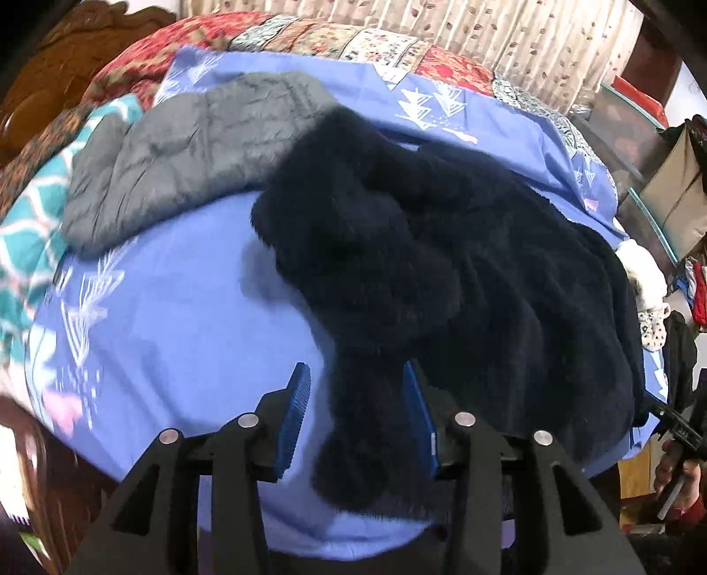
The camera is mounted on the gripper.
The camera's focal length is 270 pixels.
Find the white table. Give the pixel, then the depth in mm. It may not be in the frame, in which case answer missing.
missing
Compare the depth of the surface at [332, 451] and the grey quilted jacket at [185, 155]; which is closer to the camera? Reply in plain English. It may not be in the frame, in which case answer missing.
Between the surface at [332, 451] and the grey quilted jacket at [185, 155], the lens is nearest to the surface at [332, 451].
